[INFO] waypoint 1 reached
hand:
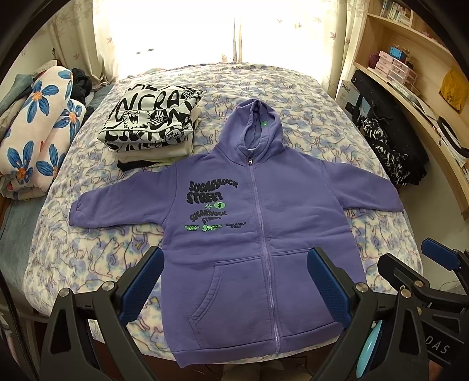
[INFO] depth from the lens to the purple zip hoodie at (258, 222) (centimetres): 44
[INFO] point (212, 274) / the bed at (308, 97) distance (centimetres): 91
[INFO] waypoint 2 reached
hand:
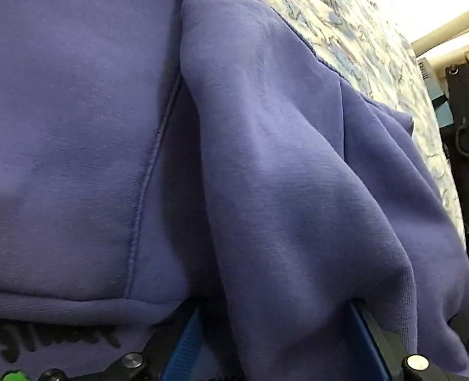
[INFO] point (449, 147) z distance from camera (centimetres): 87
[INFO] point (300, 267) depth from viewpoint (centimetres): 9
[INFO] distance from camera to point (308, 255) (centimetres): 9
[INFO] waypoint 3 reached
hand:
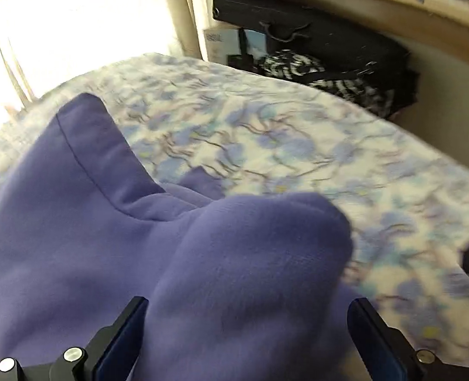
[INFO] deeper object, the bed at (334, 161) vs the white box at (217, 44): white box
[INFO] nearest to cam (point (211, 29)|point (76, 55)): point (76, 55)
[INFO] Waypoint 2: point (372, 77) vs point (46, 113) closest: point (46, 113)
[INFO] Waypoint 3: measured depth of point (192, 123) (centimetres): 45
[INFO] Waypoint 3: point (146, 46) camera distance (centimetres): 100
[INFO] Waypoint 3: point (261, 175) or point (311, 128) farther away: point (311, 128)
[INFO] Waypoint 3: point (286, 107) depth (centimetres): 46
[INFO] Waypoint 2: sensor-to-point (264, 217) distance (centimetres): 9
